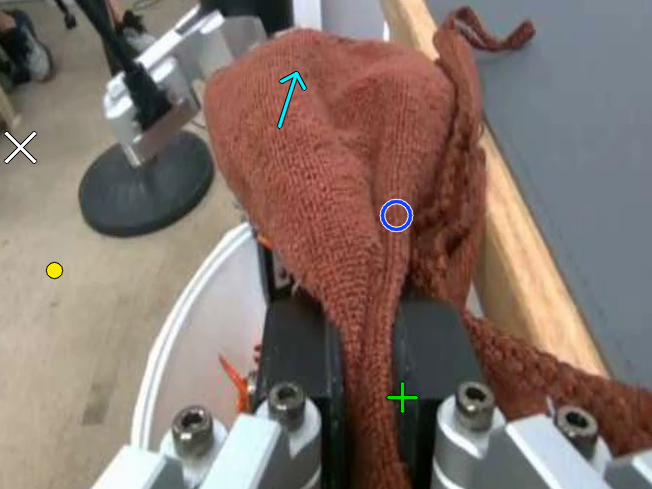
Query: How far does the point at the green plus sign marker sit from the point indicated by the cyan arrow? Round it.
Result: 8 cm
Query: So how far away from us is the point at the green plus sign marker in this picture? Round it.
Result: 10 cm
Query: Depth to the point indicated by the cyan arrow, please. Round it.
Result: 15 cm
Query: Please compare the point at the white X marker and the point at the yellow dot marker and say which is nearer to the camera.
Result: the point at the yellow dot marker
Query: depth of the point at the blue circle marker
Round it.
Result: 12 cm
